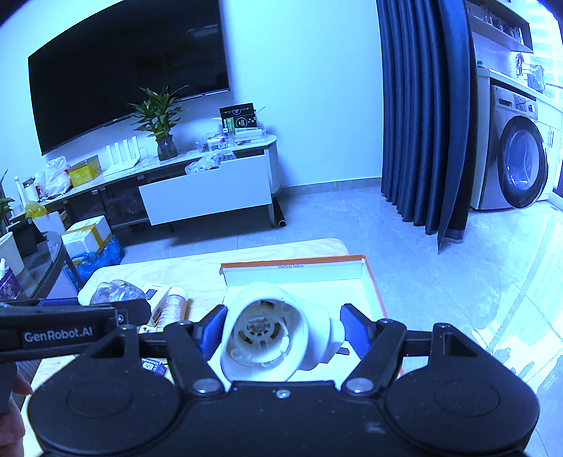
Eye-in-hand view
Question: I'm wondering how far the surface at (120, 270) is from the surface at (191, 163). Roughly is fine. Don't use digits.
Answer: seventy-six centimetres

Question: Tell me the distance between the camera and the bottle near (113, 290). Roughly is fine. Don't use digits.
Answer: fifteen centimetres

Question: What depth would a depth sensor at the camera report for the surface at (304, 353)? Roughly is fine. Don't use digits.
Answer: eleven centimetres

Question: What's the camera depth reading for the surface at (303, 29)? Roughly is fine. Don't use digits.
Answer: one hundred nine centimetres

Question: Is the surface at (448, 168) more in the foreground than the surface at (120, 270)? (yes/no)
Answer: no

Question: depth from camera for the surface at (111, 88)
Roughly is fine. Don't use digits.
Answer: one hundred seven centimetres

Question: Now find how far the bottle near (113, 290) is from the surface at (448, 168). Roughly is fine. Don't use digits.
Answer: one hundred seventeen centimetres

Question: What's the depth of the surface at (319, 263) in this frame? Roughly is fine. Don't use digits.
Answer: forty centimetres

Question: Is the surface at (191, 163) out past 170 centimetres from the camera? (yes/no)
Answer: no

